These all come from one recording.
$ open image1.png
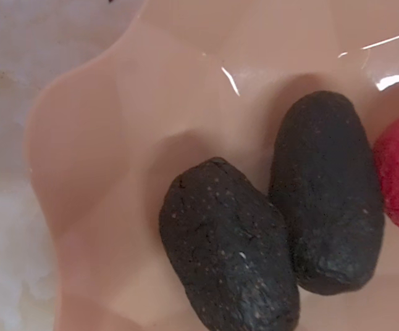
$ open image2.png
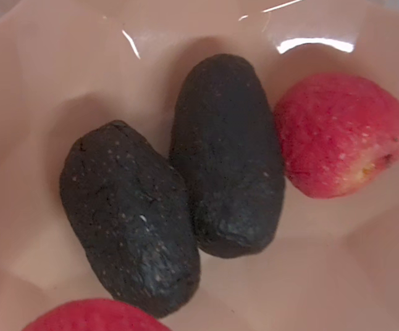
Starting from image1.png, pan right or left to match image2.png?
right
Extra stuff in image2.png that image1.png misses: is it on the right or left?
right
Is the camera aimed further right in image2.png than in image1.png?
yes
